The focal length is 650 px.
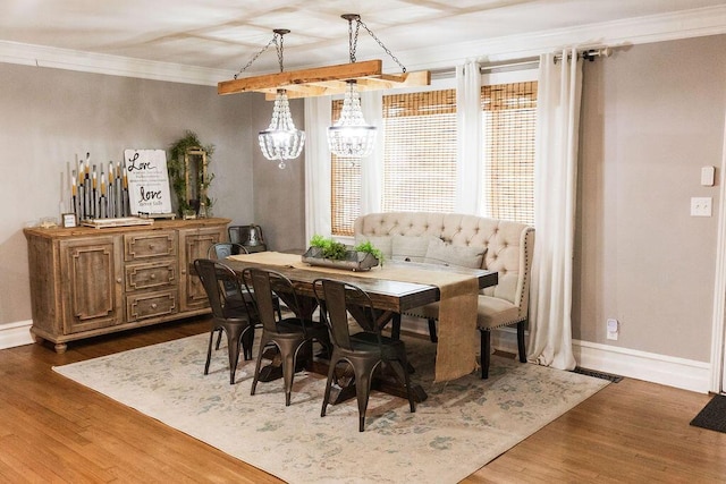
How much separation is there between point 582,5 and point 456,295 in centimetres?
192

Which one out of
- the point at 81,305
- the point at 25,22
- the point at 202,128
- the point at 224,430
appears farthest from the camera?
the point at 202,128

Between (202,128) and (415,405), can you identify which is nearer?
(415,405)

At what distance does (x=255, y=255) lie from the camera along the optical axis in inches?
201

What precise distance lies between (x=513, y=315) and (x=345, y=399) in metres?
1.41

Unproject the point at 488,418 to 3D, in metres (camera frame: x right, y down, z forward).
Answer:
(0.73, 1.03, 3.79)

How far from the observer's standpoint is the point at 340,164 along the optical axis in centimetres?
627

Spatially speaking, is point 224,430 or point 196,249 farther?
point 196,249

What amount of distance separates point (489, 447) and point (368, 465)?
67cm

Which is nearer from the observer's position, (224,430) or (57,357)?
(224,430)

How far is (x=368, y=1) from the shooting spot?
3807mm

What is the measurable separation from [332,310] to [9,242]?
3171mm

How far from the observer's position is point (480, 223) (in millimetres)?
5098

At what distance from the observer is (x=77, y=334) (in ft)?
17.1

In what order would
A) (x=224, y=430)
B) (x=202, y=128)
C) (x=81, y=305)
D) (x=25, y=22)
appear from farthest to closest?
(x=202, y=128) > (x=81, y=305) > (x=25, y=22) > (x=224, y=430)

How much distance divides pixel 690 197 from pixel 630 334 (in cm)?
103

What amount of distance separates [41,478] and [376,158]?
3756 mm

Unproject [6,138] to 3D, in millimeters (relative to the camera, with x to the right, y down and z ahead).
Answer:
(-2852, -825, 5191)

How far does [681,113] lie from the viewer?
13.9ft

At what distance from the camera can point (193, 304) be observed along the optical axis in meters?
6.01

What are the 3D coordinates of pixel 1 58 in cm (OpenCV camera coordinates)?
(-284, -144, 511)

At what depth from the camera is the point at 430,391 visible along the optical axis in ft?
13.9

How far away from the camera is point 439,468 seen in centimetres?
317
